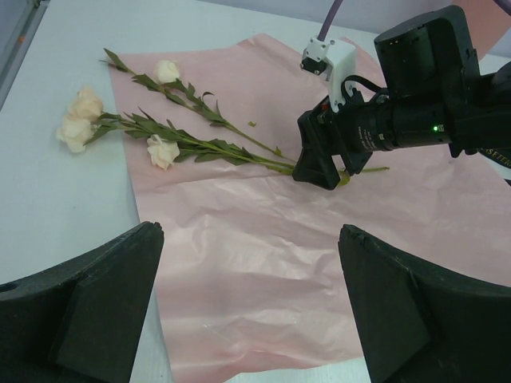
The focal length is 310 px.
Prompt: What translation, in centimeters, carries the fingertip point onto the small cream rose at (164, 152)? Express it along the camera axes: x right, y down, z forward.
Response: (-11.7, -7.2, 25.9)

